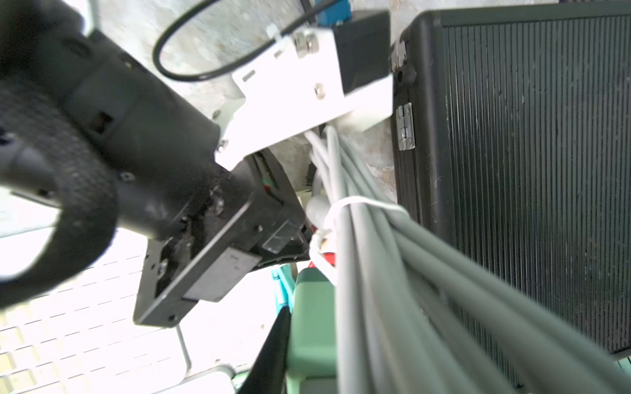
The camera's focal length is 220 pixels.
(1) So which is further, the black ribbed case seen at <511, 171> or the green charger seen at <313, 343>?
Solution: the black ribbed case
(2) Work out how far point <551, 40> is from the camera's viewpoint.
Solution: 16.3 cm
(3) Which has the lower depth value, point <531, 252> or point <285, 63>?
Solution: point <285, 63>
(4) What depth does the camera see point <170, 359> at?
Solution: 19.6 cm
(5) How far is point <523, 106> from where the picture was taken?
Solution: 16.5 cm
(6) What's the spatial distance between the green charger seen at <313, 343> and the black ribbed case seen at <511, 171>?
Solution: 18.6 cm
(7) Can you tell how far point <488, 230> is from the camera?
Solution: 17.1 cm
